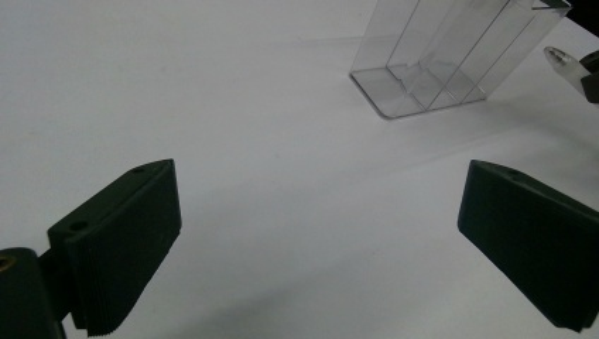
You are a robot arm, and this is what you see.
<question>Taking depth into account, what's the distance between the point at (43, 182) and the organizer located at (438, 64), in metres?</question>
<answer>0.236</answer>
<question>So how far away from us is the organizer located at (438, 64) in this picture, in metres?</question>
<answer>0.200</answer>
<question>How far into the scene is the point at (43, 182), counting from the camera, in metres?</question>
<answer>0.150</answer>
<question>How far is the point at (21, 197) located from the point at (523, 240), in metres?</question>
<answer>0.199</answer>
